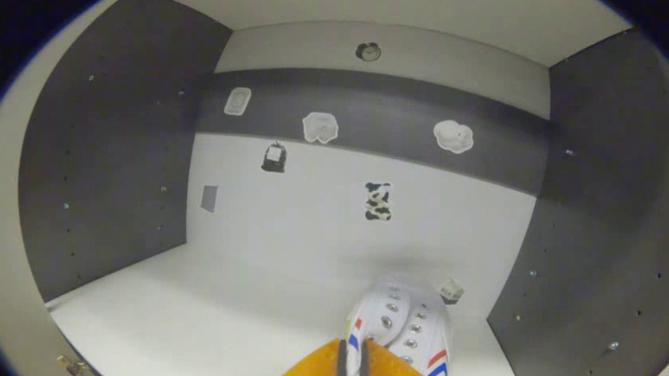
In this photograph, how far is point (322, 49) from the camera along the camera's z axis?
32.4cm

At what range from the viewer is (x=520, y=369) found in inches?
5.72

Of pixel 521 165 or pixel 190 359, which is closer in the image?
pixel 190 359

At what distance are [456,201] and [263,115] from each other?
293 mm

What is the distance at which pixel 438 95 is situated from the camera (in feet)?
0.969

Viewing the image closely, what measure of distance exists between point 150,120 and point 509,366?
22.48 inches

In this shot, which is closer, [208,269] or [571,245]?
[571,245]

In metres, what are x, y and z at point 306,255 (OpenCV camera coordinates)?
(-0.041, 0.106, 0.347)

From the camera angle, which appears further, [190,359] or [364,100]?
[364,100]

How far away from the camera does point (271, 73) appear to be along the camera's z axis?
1.116 ft

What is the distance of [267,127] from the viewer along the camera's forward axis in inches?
13.67

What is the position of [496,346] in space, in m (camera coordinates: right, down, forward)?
(0.203, 0.215, 0.210)

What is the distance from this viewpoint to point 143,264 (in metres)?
0.289

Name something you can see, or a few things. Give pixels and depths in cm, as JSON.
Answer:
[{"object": "white shelf", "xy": [199, 330], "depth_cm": 19.0}]

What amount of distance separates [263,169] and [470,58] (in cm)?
34.6

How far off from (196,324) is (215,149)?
284 millimetres

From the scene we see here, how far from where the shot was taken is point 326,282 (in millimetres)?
342

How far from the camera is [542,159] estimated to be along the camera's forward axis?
25.7 centimetres
